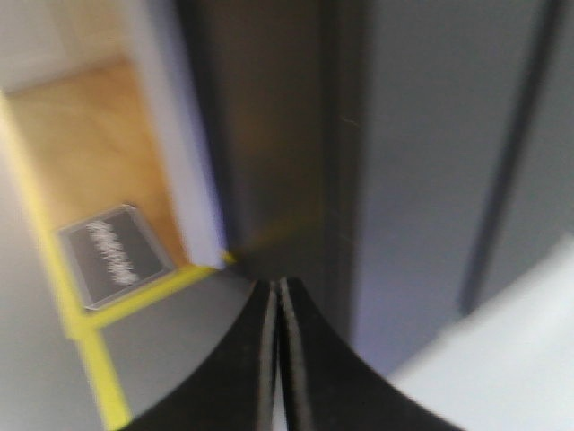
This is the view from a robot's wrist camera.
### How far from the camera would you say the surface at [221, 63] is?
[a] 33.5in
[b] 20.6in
a

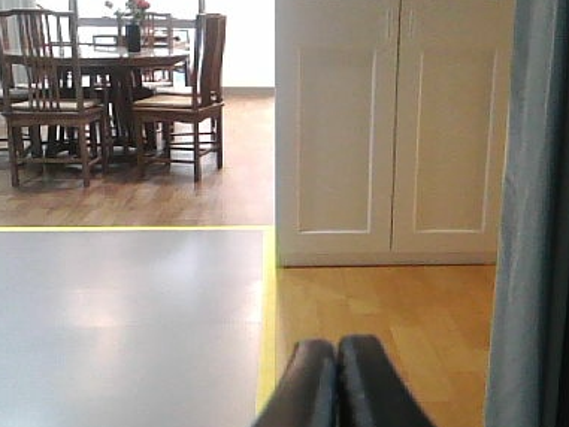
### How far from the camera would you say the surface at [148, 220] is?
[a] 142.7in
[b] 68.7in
a

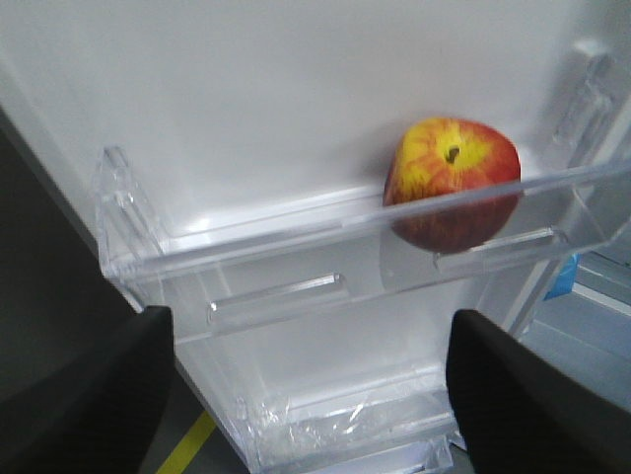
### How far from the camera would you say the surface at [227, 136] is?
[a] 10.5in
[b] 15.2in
a

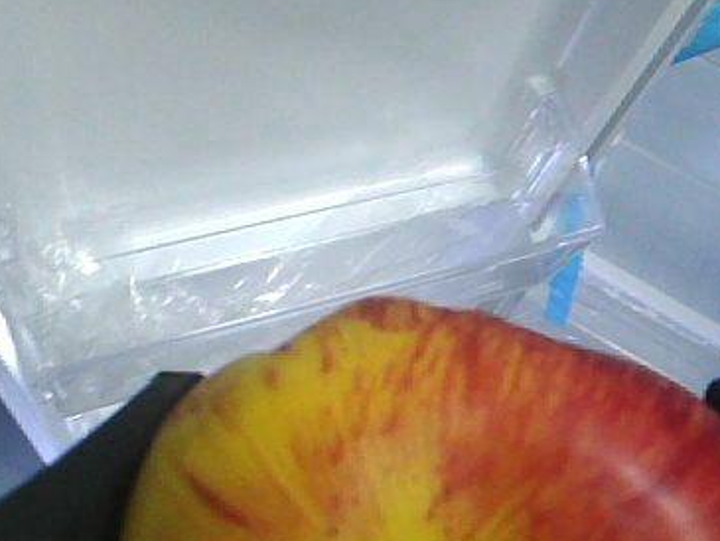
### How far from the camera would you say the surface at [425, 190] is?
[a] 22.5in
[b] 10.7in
a

